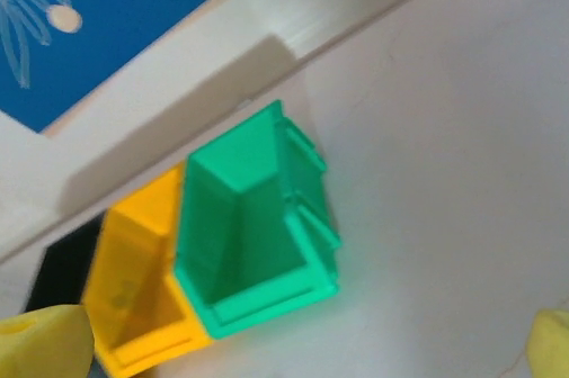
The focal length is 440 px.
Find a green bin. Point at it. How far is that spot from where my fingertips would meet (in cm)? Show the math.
Where the fingertips would meet: pixel (310, 329), depth ≈ 9.4 cm
Green bin: pixel (257, 227), depth ≈ 44.5 cm
Forward = object depth - fingertip depth = 44.5 - 9.4 = 35.1 cm
Right of the fingertips ≈ -4.8 cm
Down from the fingertips ≈ 2.3 cm
Straight-line distance = √(forward² + right² + down²) = √(35.1² + (-4.8)² + 2.3²) = 35.5 cm
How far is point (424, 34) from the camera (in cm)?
46.8
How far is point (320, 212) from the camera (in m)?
0.37
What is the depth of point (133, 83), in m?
0.61
